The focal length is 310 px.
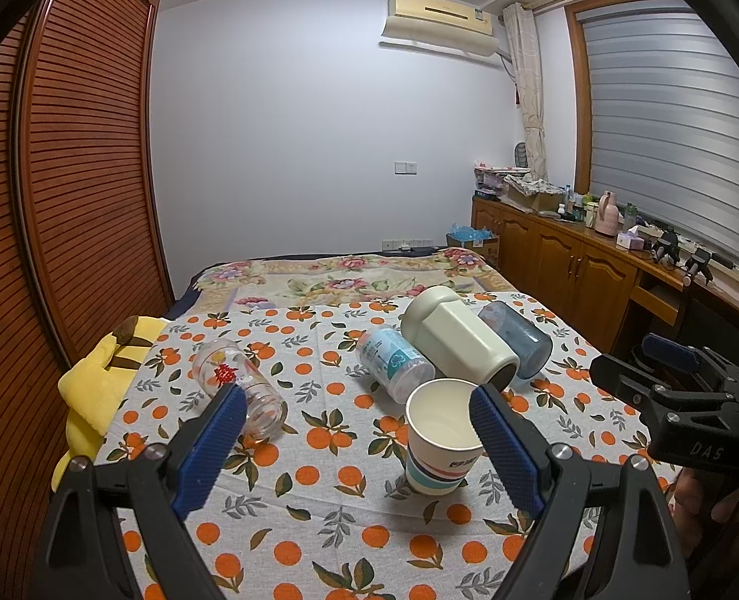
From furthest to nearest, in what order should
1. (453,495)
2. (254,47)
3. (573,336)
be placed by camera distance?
(254,47) → (573,336) → (453,495)

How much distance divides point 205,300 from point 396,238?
1.635 metres

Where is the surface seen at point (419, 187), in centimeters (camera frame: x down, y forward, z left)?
(-85.7, 222.9, -38.6)

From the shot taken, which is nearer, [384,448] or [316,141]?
[384,448]

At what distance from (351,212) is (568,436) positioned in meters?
2.128

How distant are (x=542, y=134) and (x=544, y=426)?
233.8cm

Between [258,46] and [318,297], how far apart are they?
1867 mm

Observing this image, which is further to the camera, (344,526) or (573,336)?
(573,336)

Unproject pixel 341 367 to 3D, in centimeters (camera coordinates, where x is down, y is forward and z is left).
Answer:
(8.3, 37.1, 3.4)

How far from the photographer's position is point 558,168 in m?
1.809

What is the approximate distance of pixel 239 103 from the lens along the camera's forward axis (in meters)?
1.660

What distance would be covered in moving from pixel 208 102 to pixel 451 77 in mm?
1802

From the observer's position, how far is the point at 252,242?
212.3cm

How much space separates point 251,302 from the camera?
1.045 m

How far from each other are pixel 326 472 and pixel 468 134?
2.512 meters

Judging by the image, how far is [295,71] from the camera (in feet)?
5.408

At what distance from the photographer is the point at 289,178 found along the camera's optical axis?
6.534 feet

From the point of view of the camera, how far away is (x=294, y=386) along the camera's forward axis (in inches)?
13.25

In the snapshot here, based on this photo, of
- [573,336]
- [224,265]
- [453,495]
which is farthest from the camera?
[224,265]

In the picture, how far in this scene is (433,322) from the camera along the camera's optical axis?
1.123 ft

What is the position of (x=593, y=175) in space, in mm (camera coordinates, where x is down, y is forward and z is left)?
(-842, 1563, -1529)

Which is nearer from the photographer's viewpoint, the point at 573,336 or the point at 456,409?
the point at 456,409

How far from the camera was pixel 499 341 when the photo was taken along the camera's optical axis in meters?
0.305
